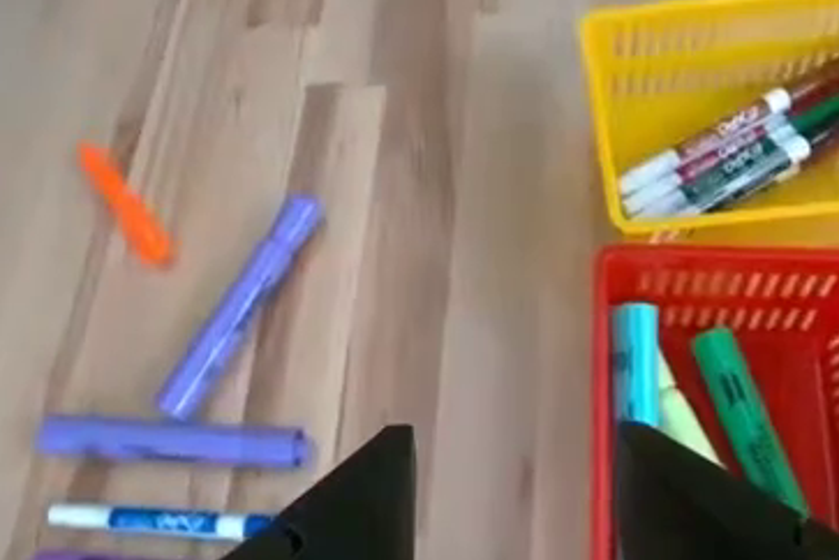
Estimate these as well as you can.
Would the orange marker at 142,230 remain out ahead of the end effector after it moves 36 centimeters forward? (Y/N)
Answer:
N
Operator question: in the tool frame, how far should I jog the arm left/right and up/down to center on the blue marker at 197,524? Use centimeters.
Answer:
The sideways and vertical offset from the gripper's axis to the blue marker at 197,524 is 11.7 centimeters to the left and 13.2 centimeters down.
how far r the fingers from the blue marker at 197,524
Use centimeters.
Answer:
My estimate: 24.2 centimeters.
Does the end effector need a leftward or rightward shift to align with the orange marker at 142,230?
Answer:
Left, judging by the image.
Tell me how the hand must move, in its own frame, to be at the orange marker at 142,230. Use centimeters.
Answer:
It's 16.6 centimeters to the left, 3.2 centimeters down and 26.6 centimeters forward in the gripper's frame.
